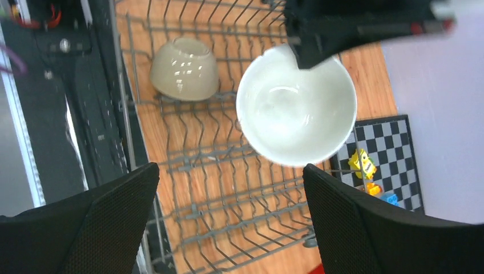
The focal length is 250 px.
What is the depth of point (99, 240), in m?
0.087
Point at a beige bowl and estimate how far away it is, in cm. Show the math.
Position in the image: (184, 73)
Endpoints: (153, 61), (218, 76)
Size in pixels = sqrt((218 - 153)^2 + (76 - 61)^2) = 67 px
Actual size ≈ 10.3 cm
Depth = focal length * actual size / size in pixels = 250 * 10.3 / 67 = 38.4 cm
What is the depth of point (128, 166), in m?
0.404
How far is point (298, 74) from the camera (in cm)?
26.4
